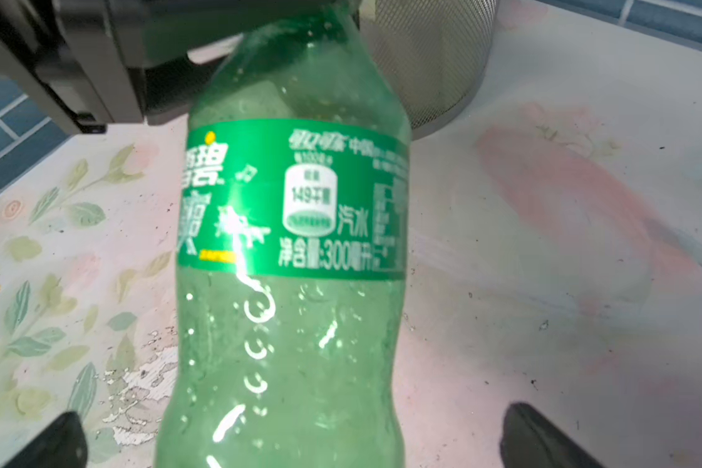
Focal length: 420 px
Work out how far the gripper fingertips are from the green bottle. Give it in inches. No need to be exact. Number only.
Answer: 2
